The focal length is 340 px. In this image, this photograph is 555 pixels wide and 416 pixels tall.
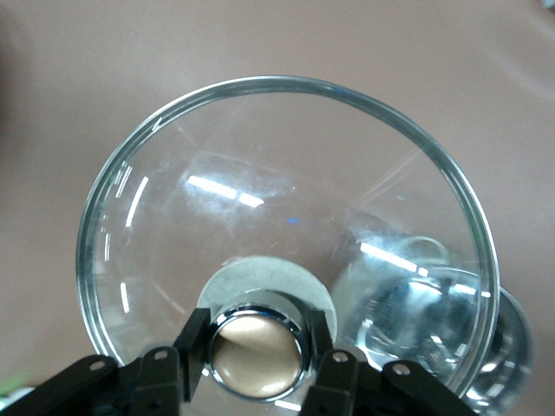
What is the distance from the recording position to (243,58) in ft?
1.649

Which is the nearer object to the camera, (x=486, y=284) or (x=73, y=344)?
(x=486, y=284)

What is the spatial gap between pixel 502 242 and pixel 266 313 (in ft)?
1.698

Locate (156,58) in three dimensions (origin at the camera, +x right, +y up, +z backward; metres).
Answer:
(-0.190, 0.236, -0.513)

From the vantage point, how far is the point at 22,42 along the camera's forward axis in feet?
1.724

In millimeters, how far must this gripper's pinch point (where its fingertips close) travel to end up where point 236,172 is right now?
117

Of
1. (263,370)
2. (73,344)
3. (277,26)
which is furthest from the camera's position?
(73,344)

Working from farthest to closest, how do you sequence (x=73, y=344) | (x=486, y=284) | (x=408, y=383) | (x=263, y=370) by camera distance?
(x=73, y=344)
(x=486, y=284)
(x=263, y=370)
(x=408, y=383)

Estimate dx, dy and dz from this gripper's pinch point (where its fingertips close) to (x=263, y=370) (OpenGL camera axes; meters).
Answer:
(0.004, -0.001, 0.032)

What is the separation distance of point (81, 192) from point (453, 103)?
604mm

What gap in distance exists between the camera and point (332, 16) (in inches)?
19.03

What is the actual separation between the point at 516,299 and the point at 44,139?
80.6cm

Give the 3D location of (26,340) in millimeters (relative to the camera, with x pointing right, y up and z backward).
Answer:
(-467, -237, -613)

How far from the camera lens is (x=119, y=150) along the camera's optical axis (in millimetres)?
185

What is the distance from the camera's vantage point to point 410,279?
0.771 ft

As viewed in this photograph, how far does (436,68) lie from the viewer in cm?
48.3

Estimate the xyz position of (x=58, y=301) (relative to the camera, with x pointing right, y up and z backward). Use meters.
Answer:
(-0.396, -0.160, -0.595)

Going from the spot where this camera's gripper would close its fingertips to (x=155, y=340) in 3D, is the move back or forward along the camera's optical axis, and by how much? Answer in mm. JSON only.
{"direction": "forward", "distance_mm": 60}

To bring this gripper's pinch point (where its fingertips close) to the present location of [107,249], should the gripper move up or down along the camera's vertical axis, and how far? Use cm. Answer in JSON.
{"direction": "up", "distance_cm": 3.9}

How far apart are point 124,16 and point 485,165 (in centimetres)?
59.0

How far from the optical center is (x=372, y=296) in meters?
0.257

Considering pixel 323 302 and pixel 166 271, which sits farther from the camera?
pixel 166 271

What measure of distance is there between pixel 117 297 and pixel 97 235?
0.043 m

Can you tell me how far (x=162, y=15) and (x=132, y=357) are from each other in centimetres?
49.2

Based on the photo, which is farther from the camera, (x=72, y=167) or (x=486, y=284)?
(x=72, y=167)

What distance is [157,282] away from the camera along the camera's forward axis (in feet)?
0.773

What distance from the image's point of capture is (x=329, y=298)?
0.153 meters
